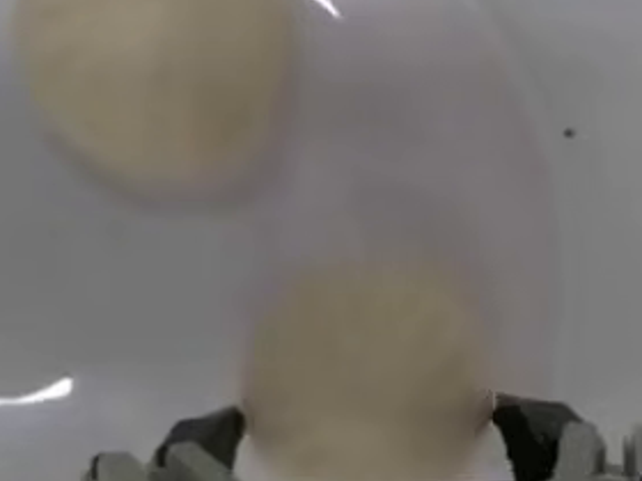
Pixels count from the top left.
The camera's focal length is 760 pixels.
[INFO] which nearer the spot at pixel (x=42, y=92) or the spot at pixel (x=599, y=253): the spot at pixel (x=42, y=92)
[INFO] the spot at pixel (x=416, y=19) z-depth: 25.7 cm
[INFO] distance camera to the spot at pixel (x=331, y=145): 25.5 cm
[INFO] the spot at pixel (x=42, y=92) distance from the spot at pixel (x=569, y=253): 19.0 cm
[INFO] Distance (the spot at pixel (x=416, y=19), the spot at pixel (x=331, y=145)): 5.2 cm
